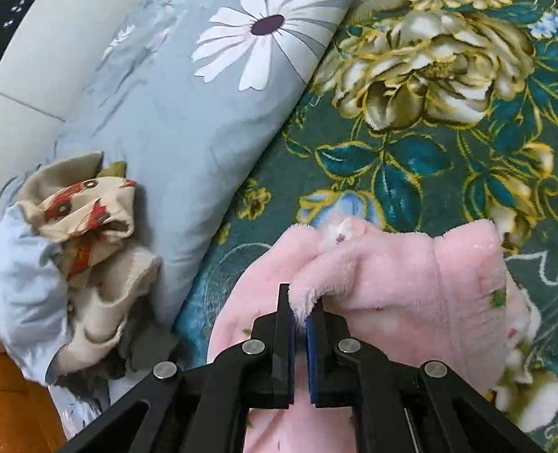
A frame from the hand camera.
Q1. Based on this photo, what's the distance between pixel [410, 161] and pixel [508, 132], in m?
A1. 0.094

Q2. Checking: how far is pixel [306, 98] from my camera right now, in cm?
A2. 27.5

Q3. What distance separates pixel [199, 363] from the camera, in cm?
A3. 30.1

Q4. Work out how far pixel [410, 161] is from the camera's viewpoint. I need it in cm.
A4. 20.8

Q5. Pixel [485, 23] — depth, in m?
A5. 0.174

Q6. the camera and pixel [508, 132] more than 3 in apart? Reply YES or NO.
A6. YES

